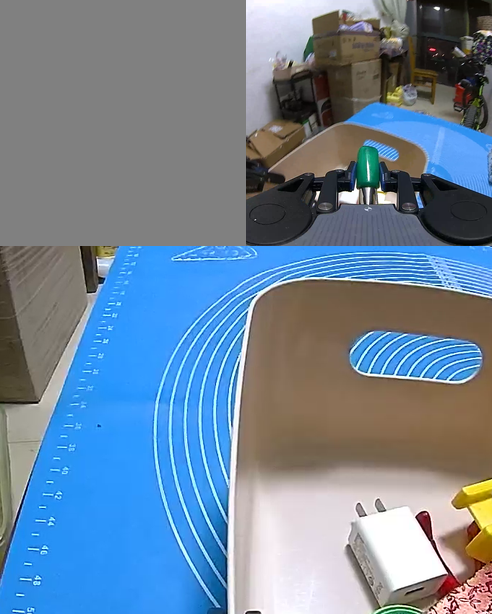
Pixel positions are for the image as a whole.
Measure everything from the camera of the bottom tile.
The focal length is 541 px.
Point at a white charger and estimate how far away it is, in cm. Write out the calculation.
Location: (394, 555)
Edge pixels: (363, 573), (429, 539)
Apparent size = √((429 − 363)² + (573 − 539)²) = 74 px
True size ≈ 3.9 cm
Depth = focal length × true size / apparent size = 541 × 3.9 / 74 = 28.5 cm
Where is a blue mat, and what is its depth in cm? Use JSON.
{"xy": [128, 425], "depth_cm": 35.5}
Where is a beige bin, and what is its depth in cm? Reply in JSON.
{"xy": [380, 425], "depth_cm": 32.2}
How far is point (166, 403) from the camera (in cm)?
36.9
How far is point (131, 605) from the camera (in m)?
0.271
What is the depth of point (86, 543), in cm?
29.4
